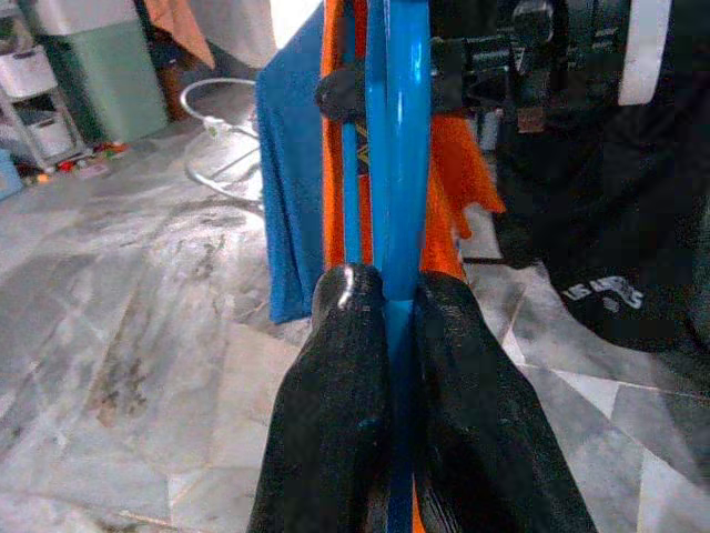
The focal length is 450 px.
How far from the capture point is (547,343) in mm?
1069

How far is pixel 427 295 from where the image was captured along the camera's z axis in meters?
0.081

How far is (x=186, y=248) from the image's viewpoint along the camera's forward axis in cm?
147.4

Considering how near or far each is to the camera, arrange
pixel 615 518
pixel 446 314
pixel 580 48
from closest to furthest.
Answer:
pixel 446 314 → pixel 580 48 → pixel 615 518

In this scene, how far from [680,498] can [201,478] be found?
0.863 meters

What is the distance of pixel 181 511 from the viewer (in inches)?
31.61

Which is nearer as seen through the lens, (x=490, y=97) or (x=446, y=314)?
(x=446, y=314)

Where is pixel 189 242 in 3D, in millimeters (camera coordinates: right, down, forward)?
(-566, -76, 1498)

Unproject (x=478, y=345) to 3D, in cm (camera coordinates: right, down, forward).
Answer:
(1.8, 1.2, 7.0)

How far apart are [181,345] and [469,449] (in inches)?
46.04

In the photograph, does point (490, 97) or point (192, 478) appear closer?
point (490, 97)

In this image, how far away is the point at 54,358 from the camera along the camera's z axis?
3.640 ft

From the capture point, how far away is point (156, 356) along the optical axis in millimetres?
1093

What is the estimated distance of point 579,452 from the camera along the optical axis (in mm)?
859

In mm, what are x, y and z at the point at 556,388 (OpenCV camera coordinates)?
(423, 264, 970)

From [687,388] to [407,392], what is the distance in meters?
1.134

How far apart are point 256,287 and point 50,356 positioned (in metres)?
0.532

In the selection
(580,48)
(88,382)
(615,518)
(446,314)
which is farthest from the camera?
(88,382)

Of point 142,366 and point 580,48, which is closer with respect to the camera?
point 580,48

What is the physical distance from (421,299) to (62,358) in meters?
1.287

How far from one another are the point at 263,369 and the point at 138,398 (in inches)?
10.96

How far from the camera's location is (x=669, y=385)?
960mm

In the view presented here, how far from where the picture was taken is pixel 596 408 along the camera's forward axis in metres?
0.928
